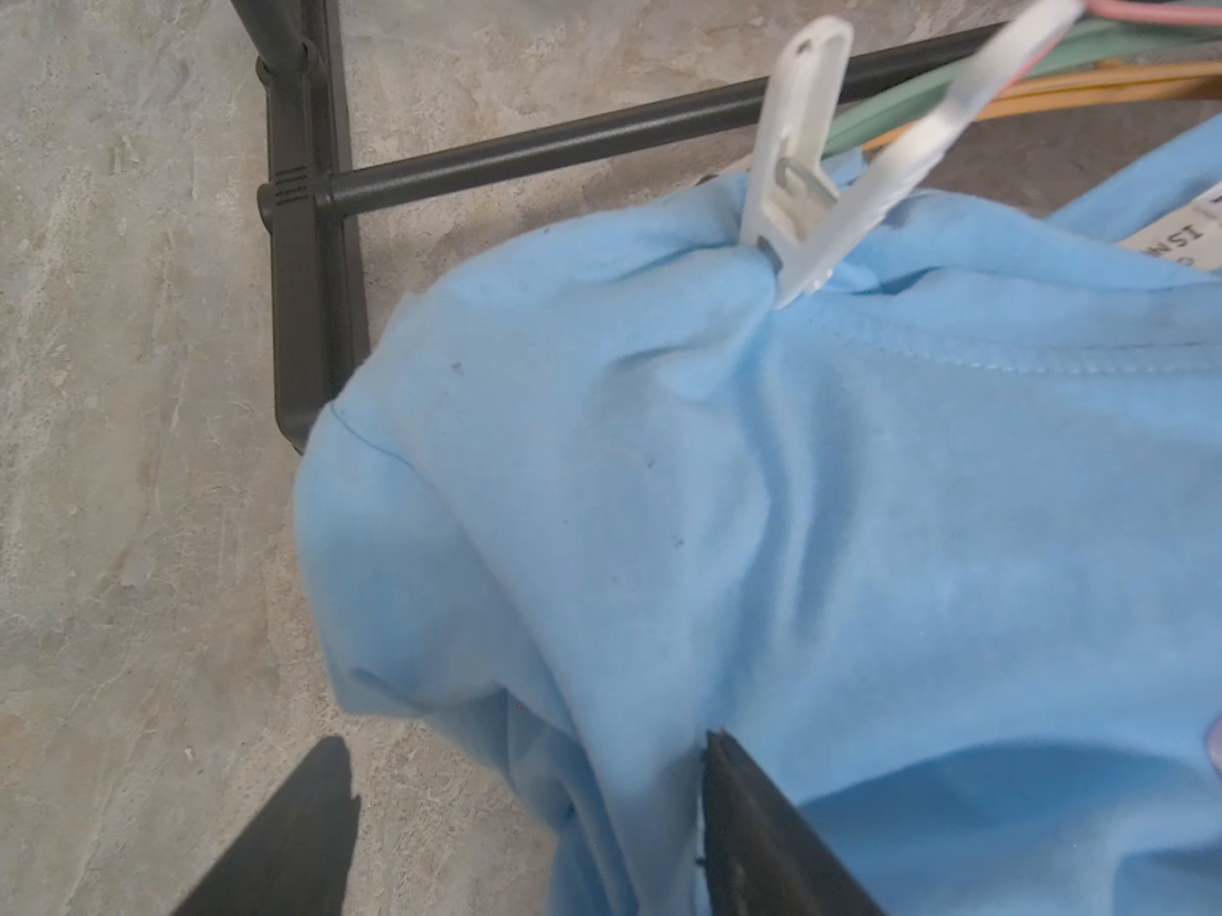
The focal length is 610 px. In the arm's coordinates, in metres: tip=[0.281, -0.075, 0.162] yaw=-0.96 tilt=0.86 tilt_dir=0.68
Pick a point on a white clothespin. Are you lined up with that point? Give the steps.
White clothespin: at (804, 221)
Going straight down, the gripper lands at: (562, 705)
Error right in the picture ≈ 0.054 m
Error up in the picture ≈ 0.088 m
Picture right, in the arm's axes = (cos(yaw), sin(yaw)) = (cos(-0.96), sin(-0.96)) = (0.574, -0.819)
Picture up, in the arm's axes = (-sin(yaw), cos(yaw)) = (0.819, 0.574)
Move = error right × picture right + error up × picture up = 0.054 × (0.574, -0.819) + 0.088 × (0.819, 0.574) = (0.103, 0.006) m
New position = tip + move = (0.281, -0.075) + (0.103, 0.006) = (0.384, -0.069) m
Distance to move = √(0.103² + 0.006²) = 0.103 m
Lined up (within 0.02 m)? 0.103 ≥ 0.02, so no
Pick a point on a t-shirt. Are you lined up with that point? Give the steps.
T-shirt: at (979, 527)
Going straight down, the gripper lands at: (562, 705)
Error right in the picture ≈ 0.076 m
Error up in the picture ≈ 0.031 m
Picture right, in the arm's axes = (cos(yaw), sin(yaw)) = (cos(-0.96), sin(-0.96)) = (0.574, -0.819)
Picture up, in the arm's axes = (-sin(yaw), cos(yaw)) = (0.819, 0.574)
Move = error right × picture right + error up × picture up = 0.076 × (0.574, -0.819) + 0.031 × (0.819, 0.574) = (0.069, -0.044) m
New position = tip + move = (0.281, -0.075) + (0.069, -0.044) = (0.350, -0.119) m
Distance to move = √(0.069² + (-0.044)²) = 0.082 m
Lined up (within 0.02 m)? 0.082 ≥ 0.02, so no
